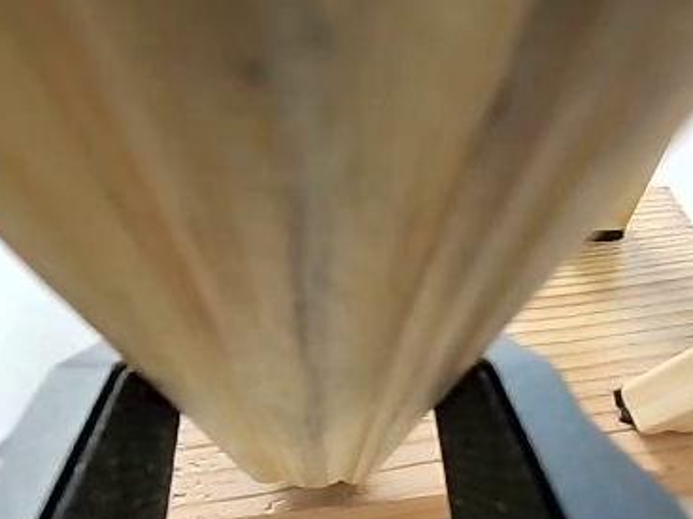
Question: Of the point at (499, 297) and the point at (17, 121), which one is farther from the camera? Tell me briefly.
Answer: The more distant is the point at (499, 297).

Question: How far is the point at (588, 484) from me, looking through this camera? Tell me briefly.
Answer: Somewhere near 5.9 cm.

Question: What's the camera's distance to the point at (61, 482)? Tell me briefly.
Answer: Estimated at 5.8 cm.

